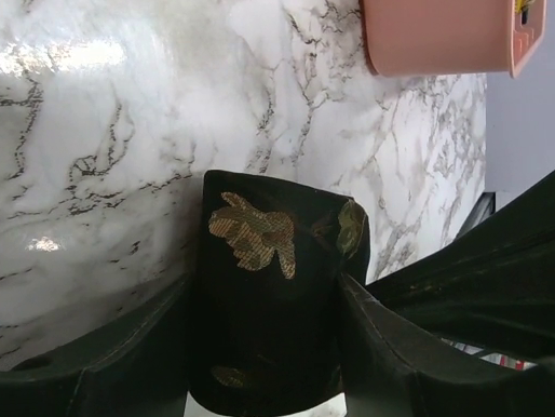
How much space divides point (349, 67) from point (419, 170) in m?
0.169

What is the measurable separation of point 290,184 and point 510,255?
68mm

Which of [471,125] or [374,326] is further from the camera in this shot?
[471,125]

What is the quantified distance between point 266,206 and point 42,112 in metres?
0.063

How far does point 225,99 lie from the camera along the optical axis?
16.6cm

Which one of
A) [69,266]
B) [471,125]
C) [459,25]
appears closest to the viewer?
[69,266]

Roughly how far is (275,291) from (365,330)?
34 mm

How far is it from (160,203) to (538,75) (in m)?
0.740

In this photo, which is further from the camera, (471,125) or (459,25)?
(471,125)

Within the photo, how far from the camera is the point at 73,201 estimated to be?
0.116 meters

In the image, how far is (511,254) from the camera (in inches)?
4.84

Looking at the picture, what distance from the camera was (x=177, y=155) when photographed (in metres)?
0.147

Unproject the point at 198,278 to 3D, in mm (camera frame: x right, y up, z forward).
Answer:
(-24, -21, 130)

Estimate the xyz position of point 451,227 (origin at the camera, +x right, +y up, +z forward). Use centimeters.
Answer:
(21.8, -2.4, 52.4)

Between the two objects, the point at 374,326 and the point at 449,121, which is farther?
the point at 449,121

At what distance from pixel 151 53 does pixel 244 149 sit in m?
0.054

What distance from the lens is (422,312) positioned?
0.140m

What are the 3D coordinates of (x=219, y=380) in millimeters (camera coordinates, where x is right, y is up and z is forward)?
(-17, -51, 122)

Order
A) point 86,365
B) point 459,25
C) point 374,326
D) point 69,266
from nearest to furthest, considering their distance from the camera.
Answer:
point 86,365, point 374,326, point 69,266, point 459,25

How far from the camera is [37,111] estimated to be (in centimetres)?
10.8

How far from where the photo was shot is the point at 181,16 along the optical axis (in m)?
0.146

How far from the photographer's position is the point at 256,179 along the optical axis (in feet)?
0.400

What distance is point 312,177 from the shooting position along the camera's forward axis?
225 millimetres
